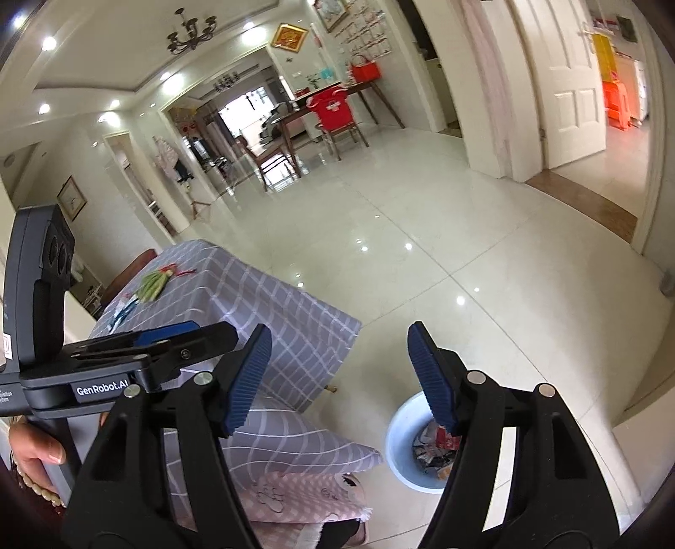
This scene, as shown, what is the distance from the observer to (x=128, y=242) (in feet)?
8.493

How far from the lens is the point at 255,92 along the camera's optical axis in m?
4.164

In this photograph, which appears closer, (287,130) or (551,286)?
(551,286)

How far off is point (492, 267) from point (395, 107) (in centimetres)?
258.9

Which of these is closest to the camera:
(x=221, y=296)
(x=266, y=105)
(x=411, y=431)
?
(x=221, y=296)

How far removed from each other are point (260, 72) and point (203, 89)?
1188mm

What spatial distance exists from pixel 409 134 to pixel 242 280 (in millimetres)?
2778

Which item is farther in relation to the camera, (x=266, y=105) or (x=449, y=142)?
(x=266, y=105)

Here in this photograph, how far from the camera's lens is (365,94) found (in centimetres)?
310.7

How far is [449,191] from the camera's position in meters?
1.484

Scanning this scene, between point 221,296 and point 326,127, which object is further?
point 326,127

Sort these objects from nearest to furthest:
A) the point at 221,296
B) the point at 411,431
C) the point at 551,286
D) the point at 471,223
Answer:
the point at 221,296, the point at 411,431, the point at 551,286, the point at 471,223

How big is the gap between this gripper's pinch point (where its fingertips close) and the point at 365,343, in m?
0.894

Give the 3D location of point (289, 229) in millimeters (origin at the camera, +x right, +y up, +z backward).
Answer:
(-392, 240, -2005)

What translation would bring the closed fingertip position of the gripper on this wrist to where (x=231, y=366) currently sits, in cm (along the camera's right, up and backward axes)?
(-3.8, 0.0, 5.2)

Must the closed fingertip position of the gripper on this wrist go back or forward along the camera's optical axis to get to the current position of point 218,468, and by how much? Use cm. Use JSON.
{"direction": "back", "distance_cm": 9.0}

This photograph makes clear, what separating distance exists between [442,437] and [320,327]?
45.2 cm

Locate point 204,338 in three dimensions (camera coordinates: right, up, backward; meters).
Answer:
(-0.077, -0.045, -0.130)

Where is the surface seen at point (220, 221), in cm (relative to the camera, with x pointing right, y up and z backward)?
(-155.6, 49.4, -312.5)

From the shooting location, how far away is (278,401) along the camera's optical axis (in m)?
0.317

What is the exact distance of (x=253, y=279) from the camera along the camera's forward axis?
423 mm

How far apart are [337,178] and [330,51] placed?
8.599ft

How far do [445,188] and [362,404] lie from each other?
4.435 ft

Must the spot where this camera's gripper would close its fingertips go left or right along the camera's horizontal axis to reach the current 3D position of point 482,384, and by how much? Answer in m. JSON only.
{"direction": "right", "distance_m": 0.045}

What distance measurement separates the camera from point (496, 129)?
1123mm

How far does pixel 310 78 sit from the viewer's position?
12.011ft

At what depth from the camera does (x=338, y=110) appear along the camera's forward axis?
2449mm
